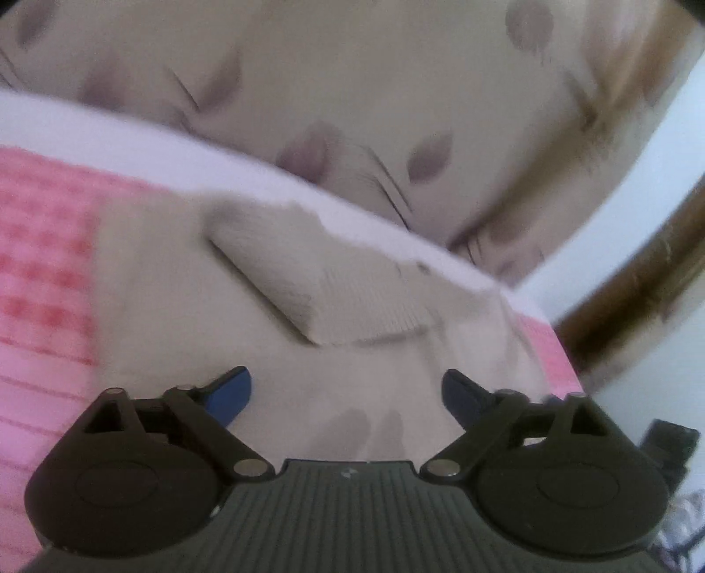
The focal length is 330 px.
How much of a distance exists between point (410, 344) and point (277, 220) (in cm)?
14.9

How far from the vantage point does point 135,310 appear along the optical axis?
0.151m

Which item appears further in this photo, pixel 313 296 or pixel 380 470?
pixel 313 296

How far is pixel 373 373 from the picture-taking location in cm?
21.9

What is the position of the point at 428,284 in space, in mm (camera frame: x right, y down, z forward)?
(88, -11, 362)

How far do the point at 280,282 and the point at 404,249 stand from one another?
0.227 metres

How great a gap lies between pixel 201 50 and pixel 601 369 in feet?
5.329

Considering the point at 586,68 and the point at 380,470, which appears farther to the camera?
the point at 586,68

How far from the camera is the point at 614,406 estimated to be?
1.184 meters

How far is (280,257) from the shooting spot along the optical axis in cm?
23.1

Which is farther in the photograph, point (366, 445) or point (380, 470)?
point (366, 445)

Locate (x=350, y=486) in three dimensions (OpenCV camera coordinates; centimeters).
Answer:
(0.0, 3.7, 5.5)

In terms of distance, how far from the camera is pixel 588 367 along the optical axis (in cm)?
113.5

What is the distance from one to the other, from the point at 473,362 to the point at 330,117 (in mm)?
288

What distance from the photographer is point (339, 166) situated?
365 mm

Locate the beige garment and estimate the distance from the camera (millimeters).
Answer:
(273, 282), 214 millimeters

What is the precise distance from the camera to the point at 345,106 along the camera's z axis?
303mm

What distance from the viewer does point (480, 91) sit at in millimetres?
309
